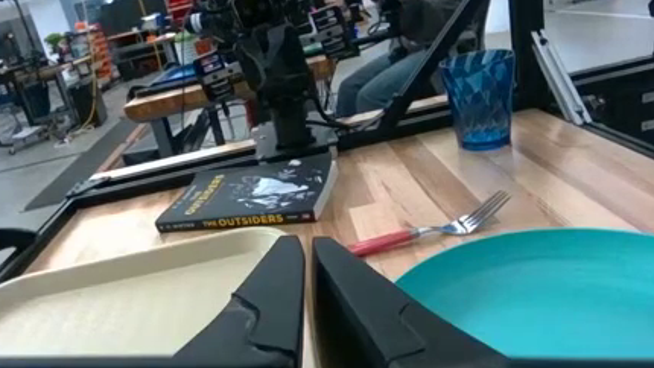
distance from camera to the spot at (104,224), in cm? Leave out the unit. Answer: 67.9
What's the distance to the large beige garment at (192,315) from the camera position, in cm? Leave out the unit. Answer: not in the image
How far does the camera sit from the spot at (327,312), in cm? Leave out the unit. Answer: 8.5
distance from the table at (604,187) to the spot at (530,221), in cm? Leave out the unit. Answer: 9.4
